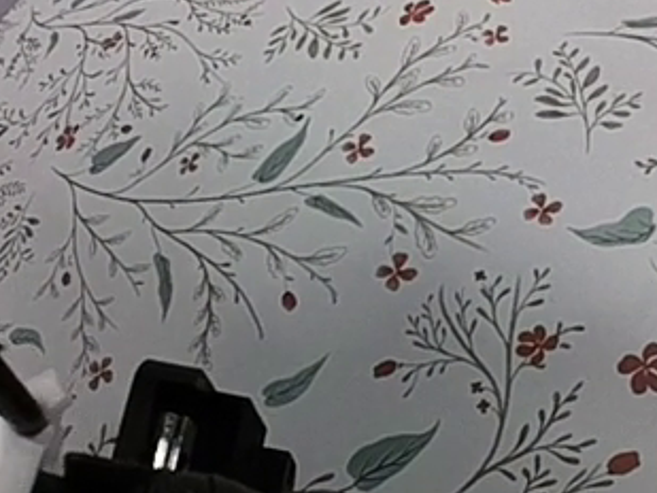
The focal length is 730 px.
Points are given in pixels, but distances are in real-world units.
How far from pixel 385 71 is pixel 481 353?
141mm

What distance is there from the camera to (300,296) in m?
0.26

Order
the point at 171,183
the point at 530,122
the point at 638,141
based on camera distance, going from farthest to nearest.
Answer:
the point at 171,183 → the point at 530,122 → the point at 638,141

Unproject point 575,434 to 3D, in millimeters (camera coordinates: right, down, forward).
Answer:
(71, 54, 195)

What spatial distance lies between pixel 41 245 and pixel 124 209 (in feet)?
0.19

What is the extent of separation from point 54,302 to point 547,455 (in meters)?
0.24

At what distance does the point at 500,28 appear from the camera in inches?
11.52

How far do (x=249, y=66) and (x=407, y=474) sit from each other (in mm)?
220

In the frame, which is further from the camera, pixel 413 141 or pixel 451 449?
pixel 413 141

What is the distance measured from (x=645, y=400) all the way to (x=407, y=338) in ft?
0.26

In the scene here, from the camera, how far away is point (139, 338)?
0.29m

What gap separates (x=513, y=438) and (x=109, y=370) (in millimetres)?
169

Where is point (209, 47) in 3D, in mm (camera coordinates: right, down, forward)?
(-65, -106, 377)

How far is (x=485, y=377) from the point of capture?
0.712 feet

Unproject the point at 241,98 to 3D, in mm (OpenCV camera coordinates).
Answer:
(-42, -70, 340)

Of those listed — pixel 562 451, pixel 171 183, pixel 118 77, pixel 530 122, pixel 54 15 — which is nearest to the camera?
pixel 562 451

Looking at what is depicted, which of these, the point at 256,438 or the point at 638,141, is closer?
the point at 256,438

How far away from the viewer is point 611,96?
250 mm

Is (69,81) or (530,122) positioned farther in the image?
(69,81)

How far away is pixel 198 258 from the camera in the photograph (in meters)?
0.30

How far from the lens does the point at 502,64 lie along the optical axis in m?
0.28

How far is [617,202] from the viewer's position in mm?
227

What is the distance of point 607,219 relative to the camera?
0.23 meters
